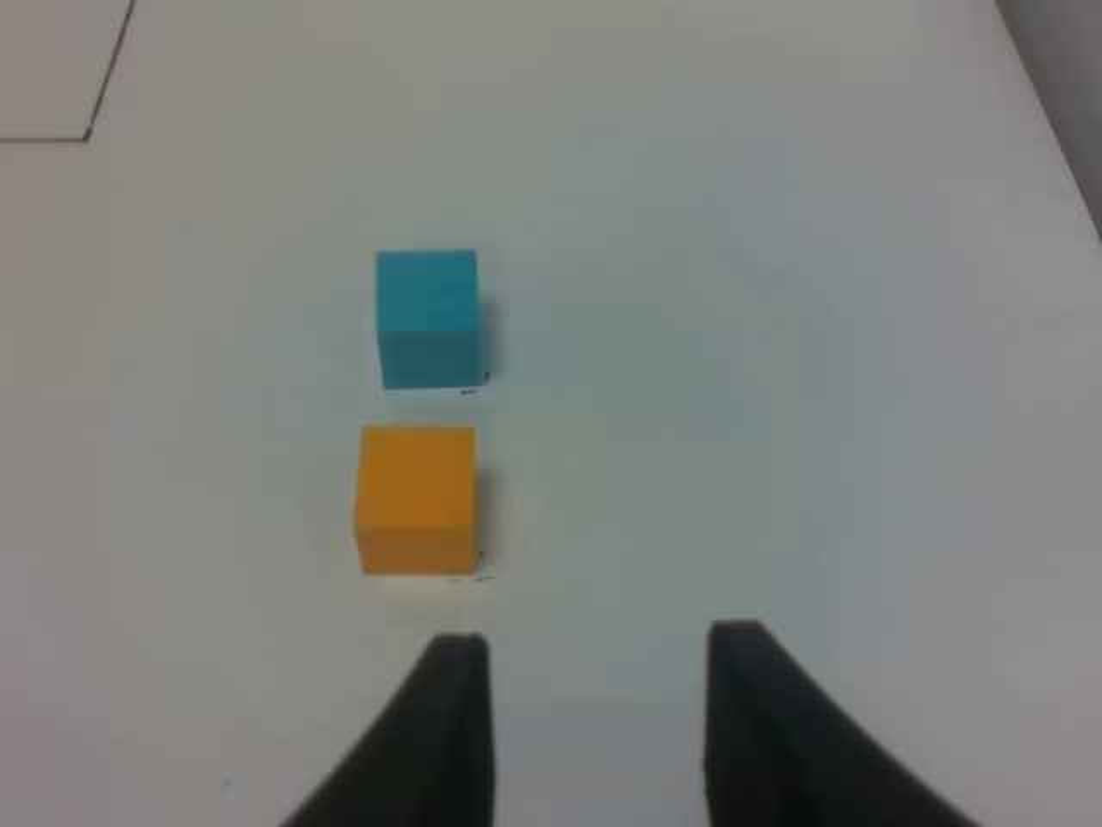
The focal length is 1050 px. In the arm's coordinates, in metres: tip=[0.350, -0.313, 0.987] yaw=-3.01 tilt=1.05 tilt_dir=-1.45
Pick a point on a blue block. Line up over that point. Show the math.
Blue block: pixel (427, 316)
Spot straight below the gripper: below the image
Gap right in the image ≈ -0.039 m
Gap up in the image ≈ 0.230 m
Image right, in the arm's axes = (cos(yaw), sin(yaw)) = (cos(-3.01), sin(-3.01)) = (-0.991, -0.131)
Image up, in the arm's axes = (-sin(yaw), cos(yaw)) = (0.131, -0.991)
Move = gap right × image right + gap up × image up = -0.039 × (-0.991, -0.131) + 0.230 × (0.131, -0.991) = (0.069, -0.223) m
New position = tip + move = (0.350, -0.313) + (0.069, -0.223) = (0.419, -0.536) m
Length of the move = √(0.069² + (-0.223)²) = 0.233 m
Lined up already (within 0.02 m)? 0.233 ≥ 0.02, so no
